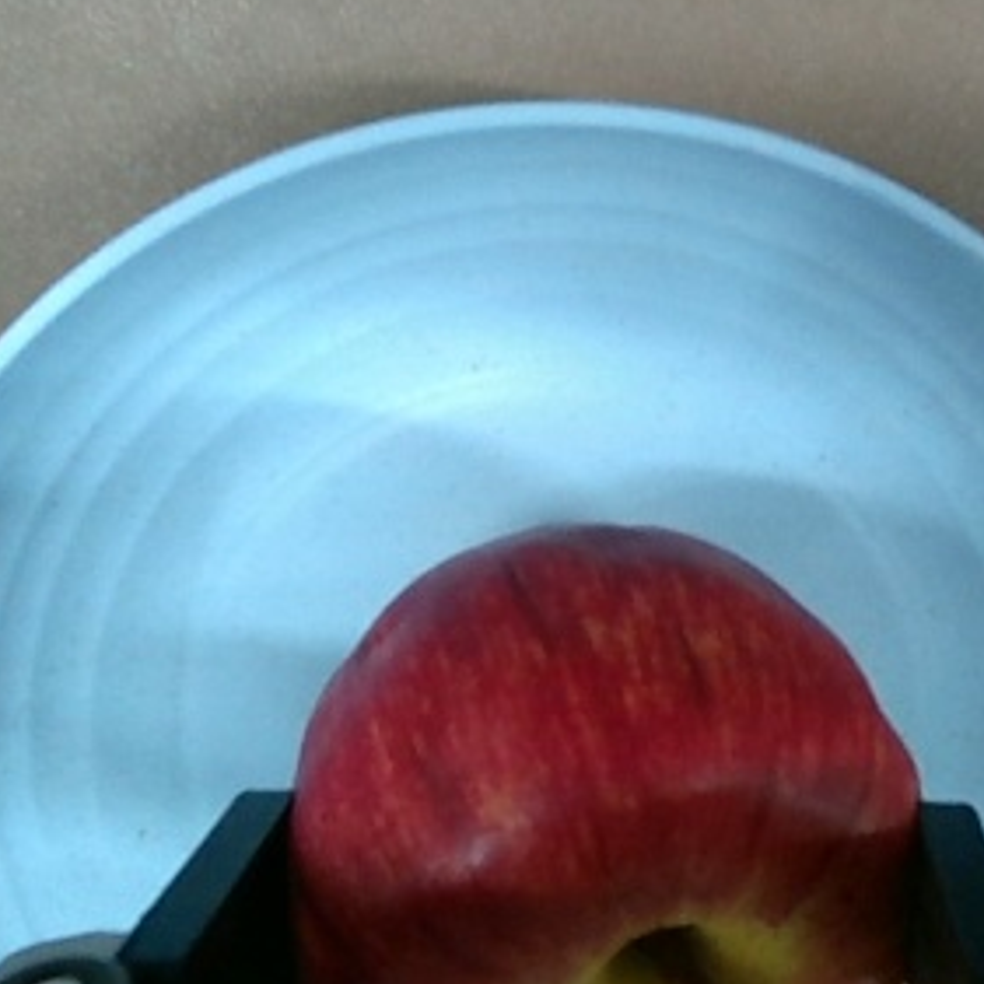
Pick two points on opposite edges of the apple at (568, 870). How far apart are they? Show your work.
Physical size ≈ 6.3 cm
Edges: (292, 848), (903, 898)
Size in pixels = √((903 - 292)² + (898 - 848)²) = 613 px
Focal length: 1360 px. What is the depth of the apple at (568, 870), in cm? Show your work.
Depth = focal length · physical size / size in pixels = 1360 · 6.3 / 613 = 14.0 cm
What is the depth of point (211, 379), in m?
0.19
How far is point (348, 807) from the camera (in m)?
0.13
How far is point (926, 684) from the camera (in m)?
0.21
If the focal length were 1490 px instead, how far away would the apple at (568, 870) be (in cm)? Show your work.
Depth = focal length · physical size / size in pixels = 1490 · 6.3 / 613 = 15.3 cm
